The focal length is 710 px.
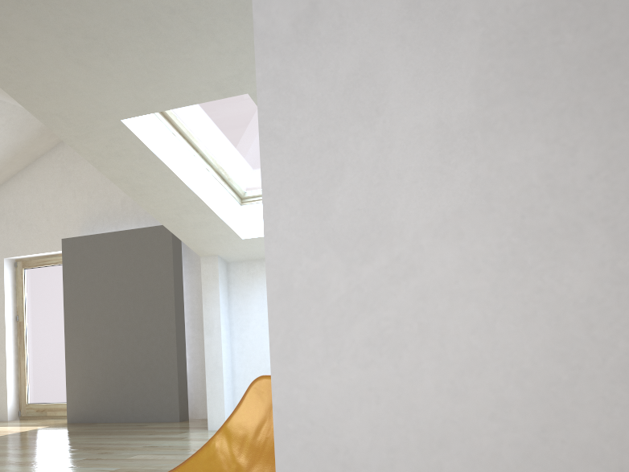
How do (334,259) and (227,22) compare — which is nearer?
(334,259)

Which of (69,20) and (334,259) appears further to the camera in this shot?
(69,20)

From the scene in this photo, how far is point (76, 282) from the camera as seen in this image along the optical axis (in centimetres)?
866

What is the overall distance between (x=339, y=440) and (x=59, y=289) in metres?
9.38

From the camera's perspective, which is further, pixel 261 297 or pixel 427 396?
pixel 261 297

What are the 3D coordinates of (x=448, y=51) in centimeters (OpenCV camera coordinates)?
(13, -18, 70)

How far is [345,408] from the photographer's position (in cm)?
70

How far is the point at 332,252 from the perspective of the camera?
724mm

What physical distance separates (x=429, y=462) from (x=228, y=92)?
4.42 meters

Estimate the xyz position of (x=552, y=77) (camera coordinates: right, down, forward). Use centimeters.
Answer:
(22, -14, 66)

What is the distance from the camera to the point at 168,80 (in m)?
4.83

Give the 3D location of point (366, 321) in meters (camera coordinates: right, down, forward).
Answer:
(0.05, 0.08, 0.70)

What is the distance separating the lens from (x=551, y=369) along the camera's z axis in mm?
626

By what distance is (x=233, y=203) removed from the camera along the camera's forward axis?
6655 mm

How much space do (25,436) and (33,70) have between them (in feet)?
13.7

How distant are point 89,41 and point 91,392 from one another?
505cm

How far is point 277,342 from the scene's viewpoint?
737mm

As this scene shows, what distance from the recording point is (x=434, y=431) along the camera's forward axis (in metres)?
0.66

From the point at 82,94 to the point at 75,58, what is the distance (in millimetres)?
368

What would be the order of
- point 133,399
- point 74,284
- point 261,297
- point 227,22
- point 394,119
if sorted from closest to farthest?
point 394,119
point 227,22
point 261,297
point 133,399
point 74,284

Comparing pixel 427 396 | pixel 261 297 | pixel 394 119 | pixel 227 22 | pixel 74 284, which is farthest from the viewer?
pixel 74 284

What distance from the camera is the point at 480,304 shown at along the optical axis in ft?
2.16

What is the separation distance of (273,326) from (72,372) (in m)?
8.44
